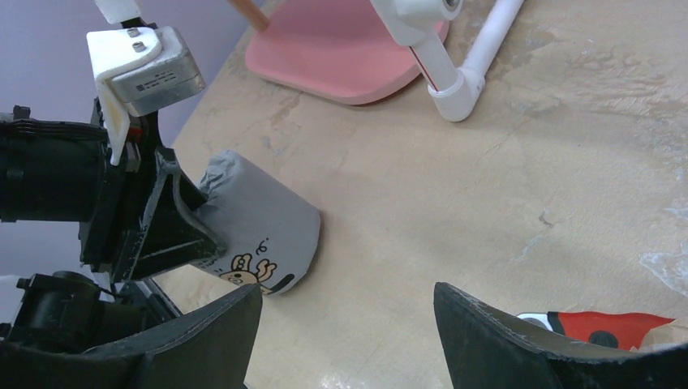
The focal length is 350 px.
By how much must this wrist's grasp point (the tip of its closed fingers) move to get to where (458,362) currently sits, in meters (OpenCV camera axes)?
(0.037, 0.016, -0.034)

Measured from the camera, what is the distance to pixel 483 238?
289mm

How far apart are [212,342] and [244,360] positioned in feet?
0.110

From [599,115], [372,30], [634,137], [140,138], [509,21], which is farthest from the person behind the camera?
[372,30]

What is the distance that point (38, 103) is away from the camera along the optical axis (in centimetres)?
56.0

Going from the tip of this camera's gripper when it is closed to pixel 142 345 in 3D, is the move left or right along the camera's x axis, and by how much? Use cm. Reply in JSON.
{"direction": "left", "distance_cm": 4.1}

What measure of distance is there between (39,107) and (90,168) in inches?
19.35

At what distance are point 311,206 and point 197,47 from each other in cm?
52.9

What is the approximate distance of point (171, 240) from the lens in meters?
0.260

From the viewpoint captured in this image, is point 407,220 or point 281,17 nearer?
point 407,220

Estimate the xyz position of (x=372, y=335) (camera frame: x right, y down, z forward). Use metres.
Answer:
(0.020, 0.119, 0.306)

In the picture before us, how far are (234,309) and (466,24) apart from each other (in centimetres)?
41.3

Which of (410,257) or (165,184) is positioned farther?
(410,257)

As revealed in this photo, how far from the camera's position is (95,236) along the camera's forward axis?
0.758 ft

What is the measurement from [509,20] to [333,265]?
0.992ft

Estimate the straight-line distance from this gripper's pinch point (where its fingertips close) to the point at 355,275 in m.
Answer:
0.199

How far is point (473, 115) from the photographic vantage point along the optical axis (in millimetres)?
346

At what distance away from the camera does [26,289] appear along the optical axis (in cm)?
36.9

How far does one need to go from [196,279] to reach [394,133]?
1.068 feet

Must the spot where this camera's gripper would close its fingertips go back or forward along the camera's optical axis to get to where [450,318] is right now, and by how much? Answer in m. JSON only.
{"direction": "back", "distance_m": 0.025}

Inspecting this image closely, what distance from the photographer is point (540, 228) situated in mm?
269

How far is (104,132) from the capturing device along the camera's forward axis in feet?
0.741

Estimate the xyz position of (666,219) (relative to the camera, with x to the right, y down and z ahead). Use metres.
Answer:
(0.209, 0.013, 0.230)

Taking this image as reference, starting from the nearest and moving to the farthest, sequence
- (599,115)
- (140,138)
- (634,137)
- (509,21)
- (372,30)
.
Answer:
(140,138) < (634,137) < (599,115) < (509,21) < (372,30)

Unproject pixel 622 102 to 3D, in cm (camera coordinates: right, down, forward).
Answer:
(21.6, -7.7, 27.5)

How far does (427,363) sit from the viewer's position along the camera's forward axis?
272 millimetres

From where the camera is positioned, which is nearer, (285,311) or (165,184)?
(165,184)
